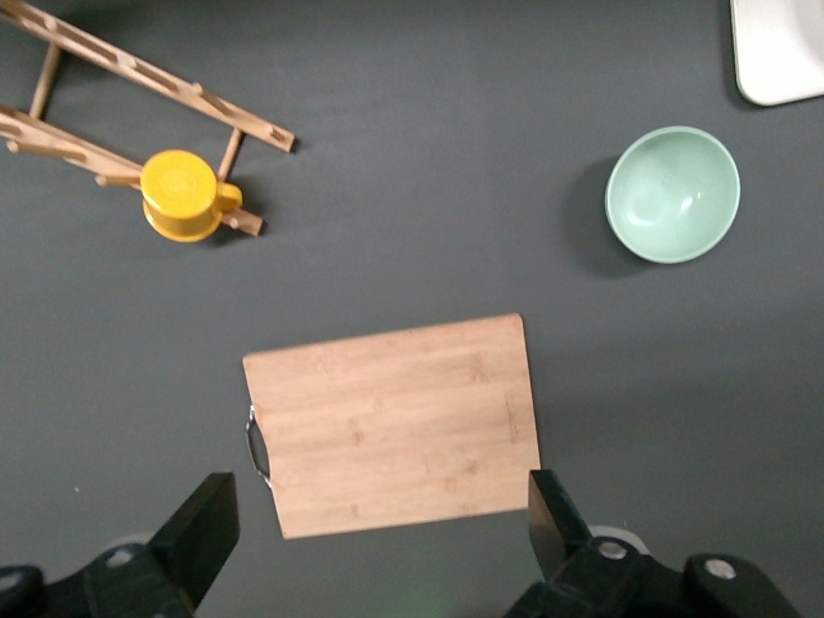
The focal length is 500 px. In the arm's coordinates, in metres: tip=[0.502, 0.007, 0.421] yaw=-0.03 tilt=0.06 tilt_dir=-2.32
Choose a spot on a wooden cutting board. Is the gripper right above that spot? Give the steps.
Wooden cutting board: pixel (399, 428)
Spot straight below the gripper: (422, 318)
Offset right in the image ≈ -0.029 m
Offset up in the image ≈ -0.131 m
Image right, in the arm's axes = (cos(yaw), sin(yaw)) = (cos(-0.03), sin(-0.03)) = (1.000, -0.030)
Image up, in the arm's axes = (-sin(yaw), cos(yaw)) = (0.030, 1.000)
Move = offset right * image right + offset up * image up = -0.029 * (1.000, -0.030) + (-0.131) * (0.030, 1.000) = (-0.033, -0.130) m
Target = tip + move = (0.502, 0.007) + (-0.033, -0.130) = (0.469, -0.123) m
Length of the move = sqrt((-0.033)^2 + (-0.130)^2) = 0.134 m
Lined up (within 0.02 m)? 0.134 >= 0.02, so no
